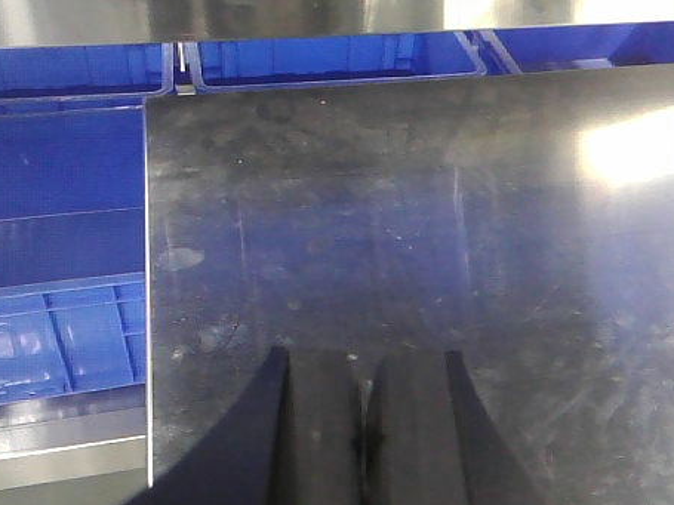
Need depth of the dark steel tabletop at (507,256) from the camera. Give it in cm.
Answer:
41.3 centimeters
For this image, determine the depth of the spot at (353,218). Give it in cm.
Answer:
42.6 centimeters
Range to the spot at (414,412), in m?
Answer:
0.101 meters
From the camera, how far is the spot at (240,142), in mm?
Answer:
466 millimeters
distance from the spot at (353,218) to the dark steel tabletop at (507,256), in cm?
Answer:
9.0 centimeters
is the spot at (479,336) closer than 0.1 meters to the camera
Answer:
no
